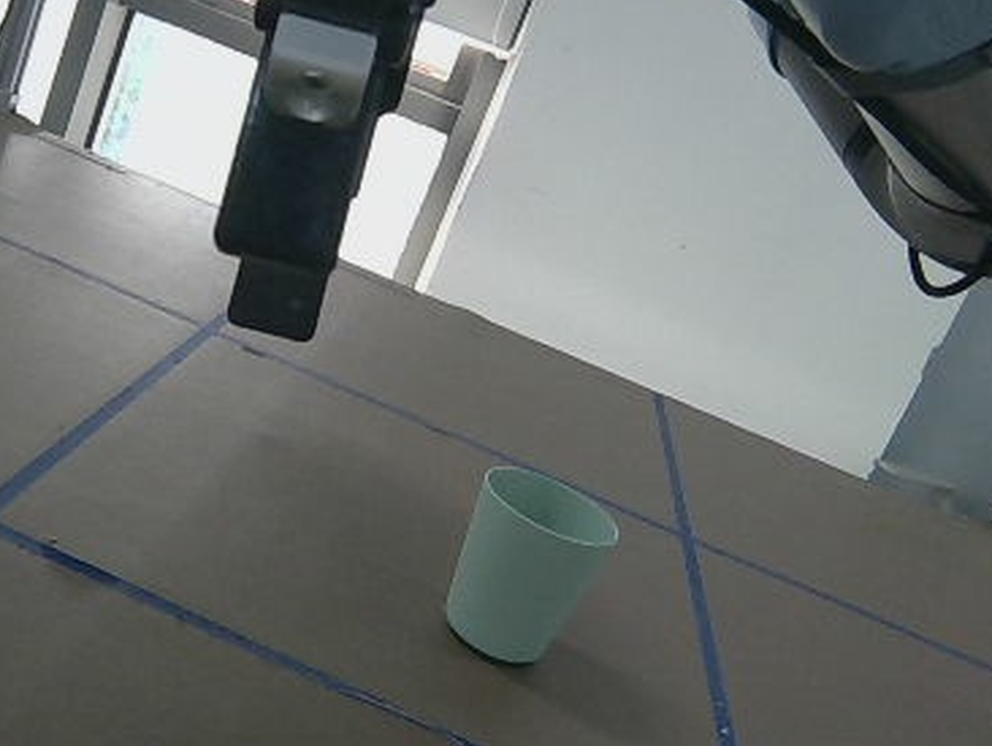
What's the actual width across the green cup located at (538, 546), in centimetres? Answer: I'd put it at 6.5 centimetres.
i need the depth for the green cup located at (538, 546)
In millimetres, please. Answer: The camera is 641 millimetres from the green cup located at (538, 546).
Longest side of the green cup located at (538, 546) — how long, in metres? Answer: Estimated 0.103 metres.
